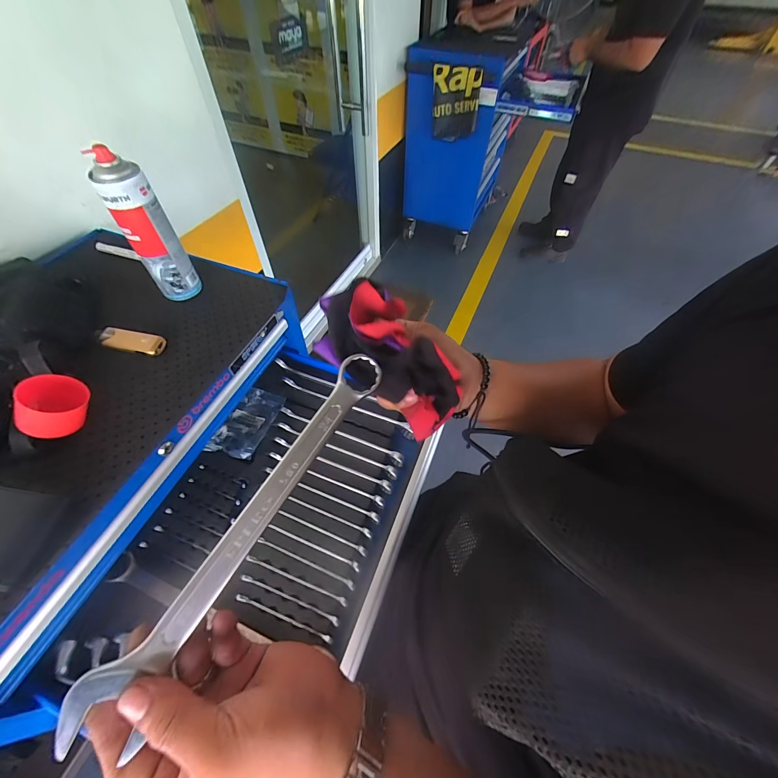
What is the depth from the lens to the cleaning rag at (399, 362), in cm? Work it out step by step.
Opposite edges: (321, 298), (453, 413)
True size across the view ≈ 14.9 cm
Size in pixels = √((453 - 321)² + (413 - 298)²) = 175 px
Focal length ≈ 340 px
Depth = focal length × true size / size in pixels = 340 × 14.9 / 175 = 28.9 cm
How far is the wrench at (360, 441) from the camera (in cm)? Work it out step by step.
Opposite edges: (276, 438), (403, 457)
True size across the view ≈ 23.3 cm
Size in pixels = √((403 - 276)² + (457 - 438)²) = 128 px
Depth = focal length × true size / size in pixels = 340 × 23.3 / 128 = 61.9 cm
